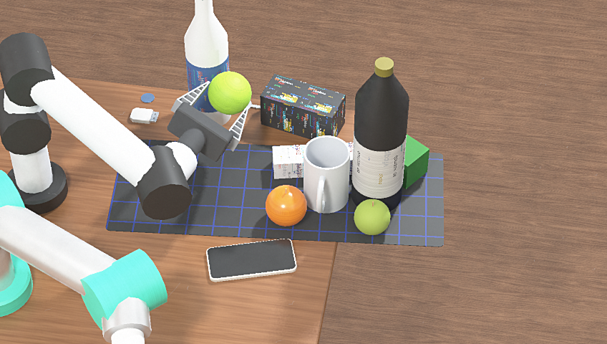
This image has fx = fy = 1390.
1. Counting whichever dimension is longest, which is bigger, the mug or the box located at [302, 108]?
The box.
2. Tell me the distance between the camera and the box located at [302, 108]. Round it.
8 feet.
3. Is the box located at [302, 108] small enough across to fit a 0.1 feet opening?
No.
